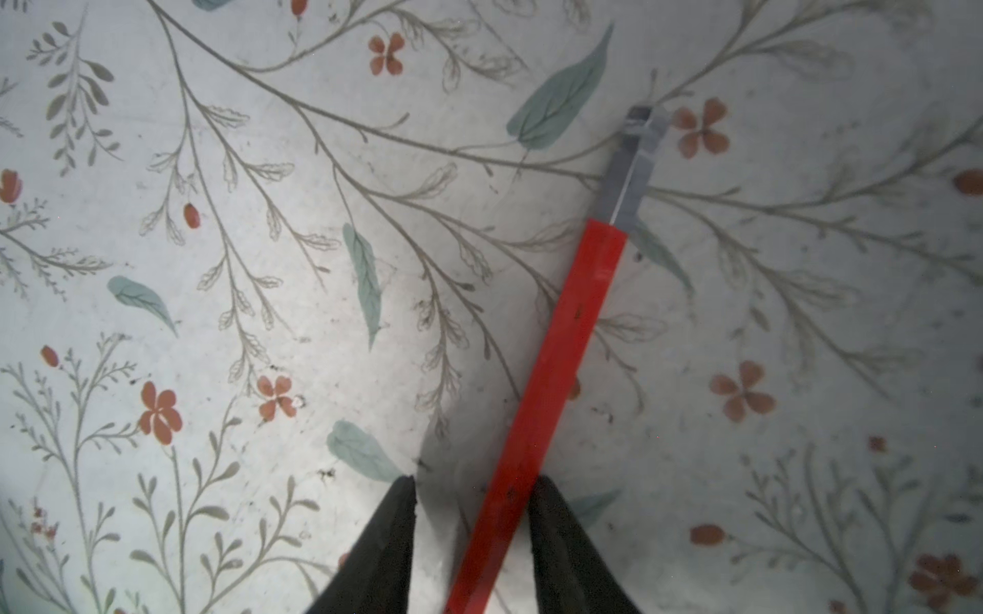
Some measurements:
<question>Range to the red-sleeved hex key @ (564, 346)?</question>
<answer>Estimated at 8.9cm.</answer>
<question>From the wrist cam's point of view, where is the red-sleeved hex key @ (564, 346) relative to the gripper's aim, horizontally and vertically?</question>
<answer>Move 2.4cm right and 3.7cm up.</answer>
